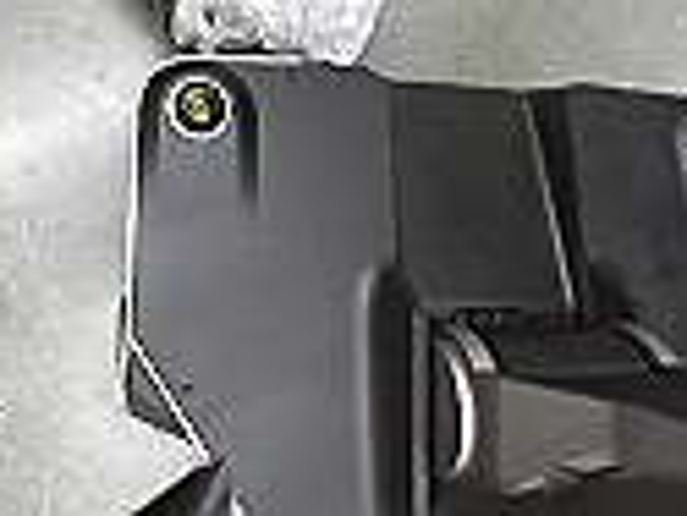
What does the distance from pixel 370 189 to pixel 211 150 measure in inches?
5.62

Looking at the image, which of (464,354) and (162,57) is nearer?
(464,354)

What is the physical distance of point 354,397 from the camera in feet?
1.335

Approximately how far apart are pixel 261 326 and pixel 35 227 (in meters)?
0.432

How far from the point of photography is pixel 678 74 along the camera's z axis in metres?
0.946

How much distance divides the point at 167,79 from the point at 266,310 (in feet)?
0.700

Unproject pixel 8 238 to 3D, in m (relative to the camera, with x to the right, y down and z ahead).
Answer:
(-0.449, -0.026, 0.633)

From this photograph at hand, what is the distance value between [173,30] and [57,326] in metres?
0.412

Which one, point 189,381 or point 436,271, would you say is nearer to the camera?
point 189,381

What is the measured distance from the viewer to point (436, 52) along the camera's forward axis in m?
0.805

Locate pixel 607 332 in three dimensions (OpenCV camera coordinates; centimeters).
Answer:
(20.7, 5.9, 41.3)

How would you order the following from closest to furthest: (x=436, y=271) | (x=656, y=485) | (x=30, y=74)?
1. (x=656, y=485)
2. (x=436, y=271)
3. (x=30, y=74)

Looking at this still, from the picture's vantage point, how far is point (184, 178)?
40.5cm

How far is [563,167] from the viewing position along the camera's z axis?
530 millimetres

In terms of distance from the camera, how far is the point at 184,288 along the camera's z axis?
1.296 feet

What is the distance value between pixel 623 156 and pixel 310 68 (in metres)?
0.333

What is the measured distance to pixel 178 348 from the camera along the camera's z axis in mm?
387

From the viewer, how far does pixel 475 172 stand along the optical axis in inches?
20.81

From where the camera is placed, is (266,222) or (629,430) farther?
(266,222)

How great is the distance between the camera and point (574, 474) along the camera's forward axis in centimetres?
29.6

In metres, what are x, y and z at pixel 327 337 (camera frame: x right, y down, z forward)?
(-0.014, 0.066, 0.414)

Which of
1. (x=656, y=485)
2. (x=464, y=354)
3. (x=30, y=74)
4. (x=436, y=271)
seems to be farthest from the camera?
(x=30, y=74)

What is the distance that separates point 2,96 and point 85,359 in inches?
14.74
